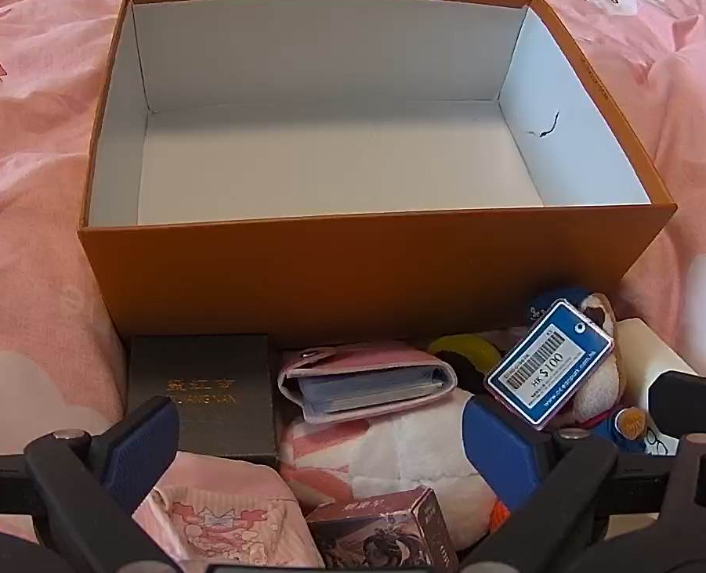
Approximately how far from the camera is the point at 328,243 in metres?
0.246

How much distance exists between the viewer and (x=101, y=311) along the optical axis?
27.2 cm

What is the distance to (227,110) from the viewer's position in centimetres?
42.4

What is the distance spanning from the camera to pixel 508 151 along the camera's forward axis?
444mm

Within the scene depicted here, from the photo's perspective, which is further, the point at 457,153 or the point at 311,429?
the point at 457,153

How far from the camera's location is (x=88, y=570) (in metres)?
0.062

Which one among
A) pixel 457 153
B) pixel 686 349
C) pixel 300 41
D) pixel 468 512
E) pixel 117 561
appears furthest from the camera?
pixel 457 153

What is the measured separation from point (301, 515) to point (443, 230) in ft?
0.449

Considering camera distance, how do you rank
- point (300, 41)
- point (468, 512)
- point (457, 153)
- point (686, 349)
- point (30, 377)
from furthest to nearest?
point (457, 153) > point (300, 41) > point (686, 349) > point (468, 512) > point (30, 377)

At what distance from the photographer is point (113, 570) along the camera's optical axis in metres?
0.060

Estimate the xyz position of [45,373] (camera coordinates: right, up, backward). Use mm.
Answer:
(-133, -39, -228)

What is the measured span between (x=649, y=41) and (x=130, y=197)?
1.947 feet

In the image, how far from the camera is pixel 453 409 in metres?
0.285

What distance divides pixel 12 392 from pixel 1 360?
15 mm

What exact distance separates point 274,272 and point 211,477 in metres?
0.093

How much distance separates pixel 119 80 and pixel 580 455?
1.053 ft

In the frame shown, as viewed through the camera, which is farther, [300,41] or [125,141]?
[300,41]

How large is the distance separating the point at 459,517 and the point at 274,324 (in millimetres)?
133

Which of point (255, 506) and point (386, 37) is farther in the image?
point (386, 37)

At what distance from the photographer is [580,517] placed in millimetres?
75

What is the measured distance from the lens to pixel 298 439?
0.273 meters

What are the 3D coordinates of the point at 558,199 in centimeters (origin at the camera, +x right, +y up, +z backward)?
(14.5, 6.1, -39.4)

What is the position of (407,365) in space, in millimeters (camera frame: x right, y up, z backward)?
(27, -39, -284)
